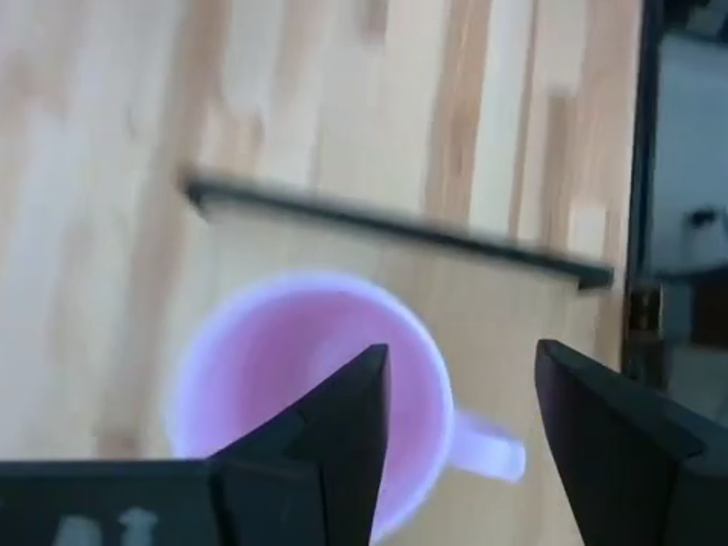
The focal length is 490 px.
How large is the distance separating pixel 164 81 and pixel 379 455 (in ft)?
1.351

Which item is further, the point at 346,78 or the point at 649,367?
the point at 346,78

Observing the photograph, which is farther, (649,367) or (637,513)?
(649,367)

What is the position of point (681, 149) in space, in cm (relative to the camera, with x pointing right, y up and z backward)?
(88.2, 34.4, -127.4)

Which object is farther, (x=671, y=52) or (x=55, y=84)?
(x=671, y=52)

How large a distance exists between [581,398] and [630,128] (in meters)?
0.422

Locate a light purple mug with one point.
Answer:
(305, 385)

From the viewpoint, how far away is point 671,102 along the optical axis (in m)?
1.292

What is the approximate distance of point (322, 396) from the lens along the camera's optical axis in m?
0.078

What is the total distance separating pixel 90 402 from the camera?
1.261 ft

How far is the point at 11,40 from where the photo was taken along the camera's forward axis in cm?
42.0

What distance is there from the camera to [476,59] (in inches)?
16.66

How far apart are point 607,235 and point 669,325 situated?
97mm

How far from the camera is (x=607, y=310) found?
1.300 feet

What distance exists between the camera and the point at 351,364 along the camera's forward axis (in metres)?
0.093

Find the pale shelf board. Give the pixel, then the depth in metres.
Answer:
(510, 317), 0.395 metres

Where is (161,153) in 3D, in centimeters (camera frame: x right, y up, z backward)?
(-15.9, 9.5, -40.9)

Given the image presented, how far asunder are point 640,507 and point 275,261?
35.6cm

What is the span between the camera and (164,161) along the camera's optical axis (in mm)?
408
